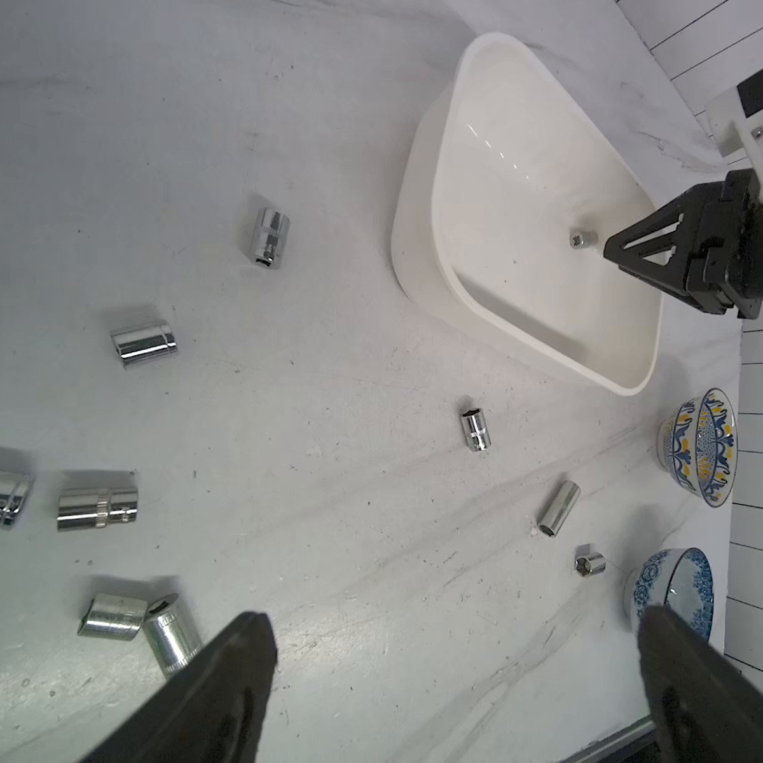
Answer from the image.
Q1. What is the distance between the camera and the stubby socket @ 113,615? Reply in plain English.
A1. The camera sees the stubby socket @ 113,615 at a depth of 17.9 centimetres.

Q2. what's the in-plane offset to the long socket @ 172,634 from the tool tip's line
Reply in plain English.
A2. Lining the jaws up with the long socket @ 172,634 requires a translation of 11.9 centimetres to the left and 9.3 centimetres down.

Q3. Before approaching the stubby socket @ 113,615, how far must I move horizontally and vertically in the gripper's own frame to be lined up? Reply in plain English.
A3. Aligning the claw with the stubby socket @ 113,615 in the gripper frame takes 13.6 centimetres to the left and 7.5 centimetres down.

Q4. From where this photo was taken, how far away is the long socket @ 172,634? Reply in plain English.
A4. The long socket @ 172,634 appears at a camera distance of 19.1 centimetres.

